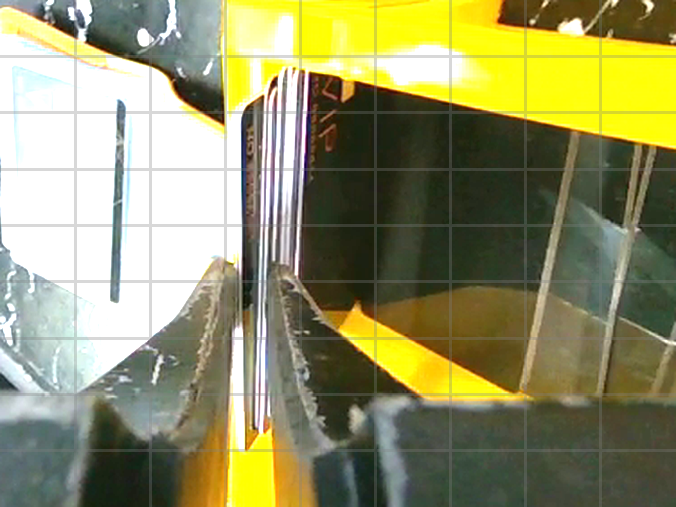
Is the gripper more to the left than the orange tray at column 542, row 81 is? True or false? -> True.
